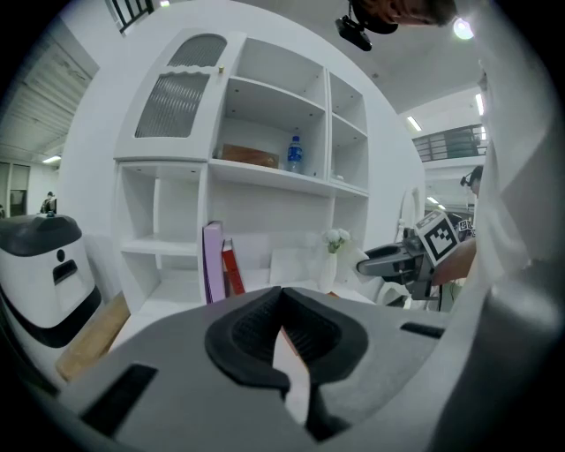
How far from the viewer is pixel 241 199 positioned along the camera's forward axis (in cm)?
63.6

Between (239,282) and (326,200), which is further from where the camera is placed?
(326,200)

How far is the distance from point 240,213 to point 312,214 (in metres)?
0.422

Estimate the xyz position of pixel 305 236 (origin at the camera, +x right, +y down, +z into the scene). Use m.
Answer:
(0.137, 0.075, 0.796)

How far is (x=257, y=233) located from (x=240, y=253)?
0.140 meters

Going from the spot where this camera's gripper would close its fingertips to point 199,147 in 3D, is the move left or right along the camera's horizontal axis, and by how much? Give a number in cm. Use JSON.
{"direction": "left", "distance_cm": 22.9}

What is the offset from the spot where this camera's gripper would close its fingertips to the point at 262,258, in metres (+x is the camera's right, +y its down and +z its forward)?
(-0.118, 0.138, 0.610)

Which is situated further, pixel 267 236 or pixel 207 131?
pixel 267 236

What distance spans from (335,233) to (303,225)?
0.233 m

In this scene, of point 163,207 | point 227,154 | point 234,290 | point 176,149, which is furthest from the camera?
point 163,207

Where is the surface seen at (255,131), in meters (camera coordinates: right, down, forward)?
(-0.134, -0.464, 0.580)

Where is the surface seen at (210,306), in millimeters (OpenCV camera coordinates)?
(-46, 53, 71)

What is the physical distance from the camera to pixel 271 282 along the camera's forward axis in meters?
0.683

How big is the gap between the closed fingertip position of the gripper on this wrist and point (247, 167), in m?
0.358

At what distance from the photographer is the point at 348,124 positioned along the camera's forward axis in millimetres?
499

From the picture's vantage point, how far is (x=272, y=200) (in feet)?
2.275

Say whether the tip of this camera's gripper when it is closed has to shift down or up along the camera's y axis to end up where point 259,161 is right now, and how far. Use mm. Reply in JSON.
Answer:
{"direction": "up", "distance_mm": 265}

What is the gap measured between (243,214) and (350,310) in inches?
25.10

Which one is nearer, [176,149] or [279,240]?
[176,149]

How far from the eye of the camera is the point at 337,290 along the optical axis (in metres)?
0.642

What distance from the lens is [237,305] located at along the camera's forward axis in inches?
2.95

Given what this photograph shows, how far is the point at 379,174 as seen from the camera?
913mm

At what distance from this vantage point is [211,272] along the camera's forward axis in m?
0.346

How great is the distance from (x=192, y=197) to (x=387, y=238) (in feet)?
5.023

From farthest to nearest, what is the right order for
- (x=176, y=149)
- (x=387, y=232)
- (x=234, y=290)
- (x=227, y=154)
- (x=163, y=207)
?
1. (x=387, y=232)
2. (x=163, y=207)
3. (x=234, y=290)
4. (x=227, y=154)
5. (x=176, y=149)

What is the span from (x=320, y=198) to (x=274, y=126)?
490mm

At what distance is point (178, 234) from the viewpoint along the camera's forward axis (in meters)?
0.551
